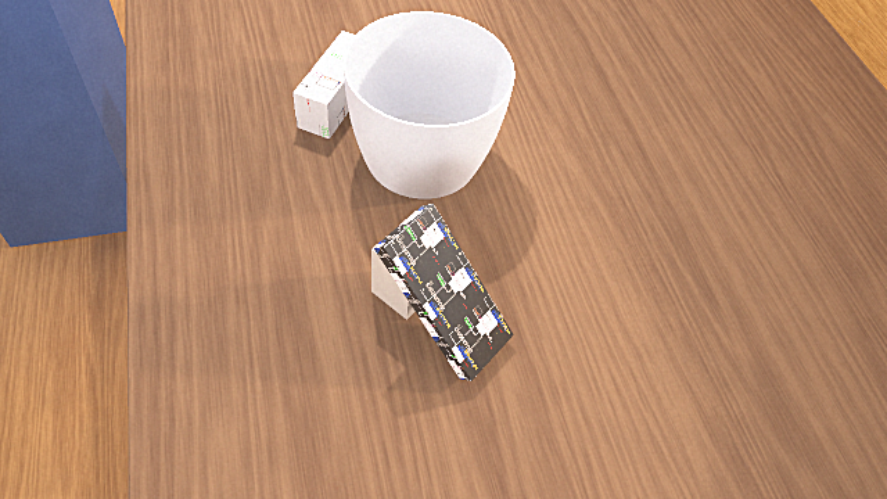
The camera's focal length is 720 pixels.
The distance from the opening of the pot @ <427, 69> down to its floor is 141 millimeters.
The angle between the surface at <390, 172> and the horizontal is 77 deg.
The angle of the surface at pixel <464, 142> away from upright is 4 deg.
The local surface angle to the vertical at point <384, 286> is 0 deg.
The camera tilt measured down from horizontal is 54 deg.
